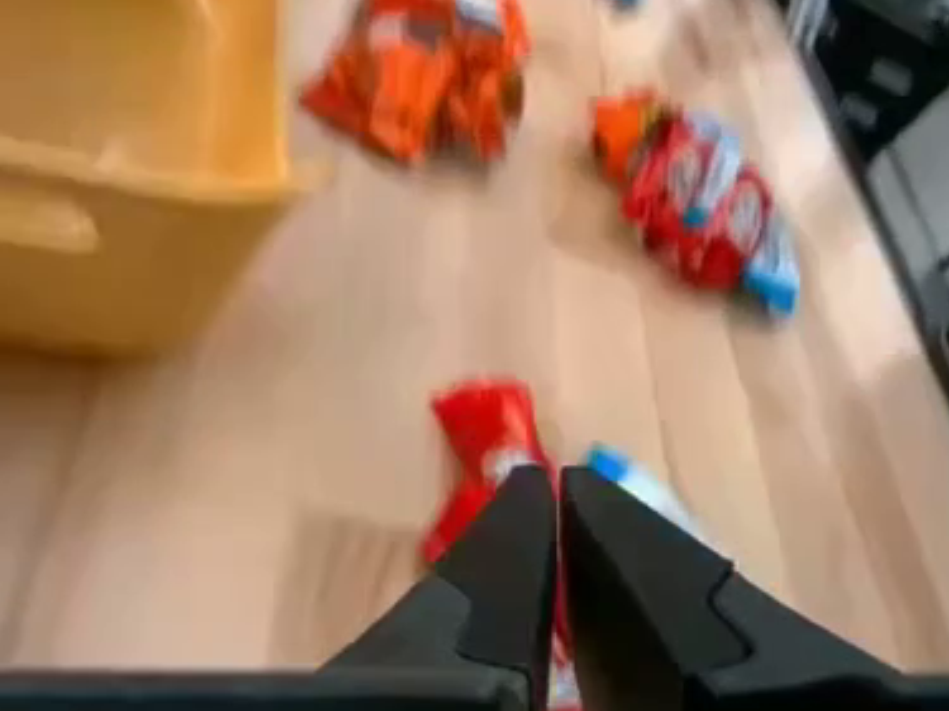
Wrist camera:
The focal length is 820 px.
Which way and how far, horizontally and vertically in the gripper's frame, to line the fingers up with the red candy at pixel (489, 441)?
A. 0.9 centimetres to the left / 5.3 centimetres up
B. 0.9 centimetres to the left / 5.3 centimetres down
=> B
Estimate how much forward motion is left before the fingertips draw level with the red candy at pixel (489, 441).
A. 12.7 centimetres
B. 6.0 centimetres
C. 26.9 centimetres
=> A
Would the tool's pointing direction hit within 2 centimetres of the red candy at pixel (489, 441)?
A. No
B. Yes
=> A
